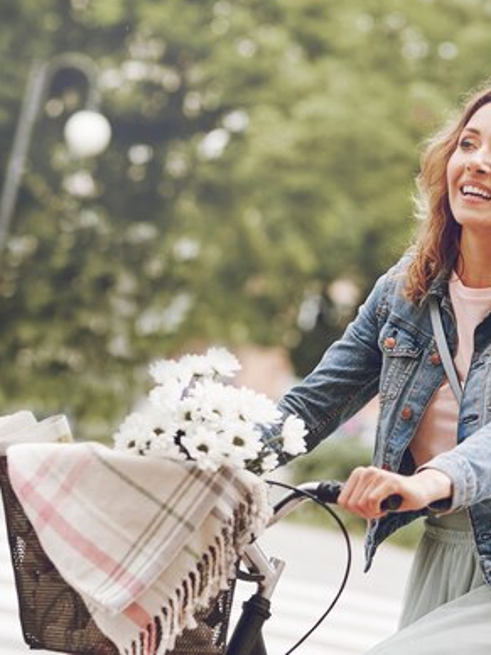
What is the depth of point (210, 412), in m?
2.670
